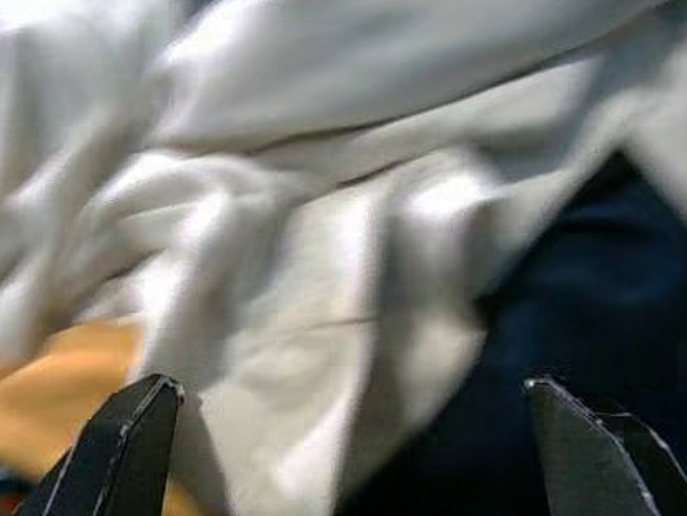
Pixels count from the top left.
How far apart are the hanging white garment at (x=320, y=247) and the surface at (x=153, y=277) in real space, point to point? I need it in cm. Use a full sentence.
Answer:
The 3D distance between the hanging white garment at (x=320, y=247) and the surface at (x=153, y=277) comes to 3.4 cm.
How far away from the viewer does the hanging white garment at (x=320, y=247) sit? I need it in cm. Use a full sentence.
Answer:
Along the camera's viewing axis, the hanging white garment at (x=320, y=247) is 12.6 cm out.
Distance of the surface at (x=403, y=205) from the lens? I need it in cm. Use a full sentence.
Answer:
The surface at (x=403, y=205) has a depth from the camera of 12.6 cm.
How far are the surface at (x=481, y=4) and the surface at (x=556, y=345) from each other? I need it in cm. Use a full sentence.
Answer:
Between the surface at (x=481, y=4) and the surface at (x=556, y=345), the distance is 6.4 cm.
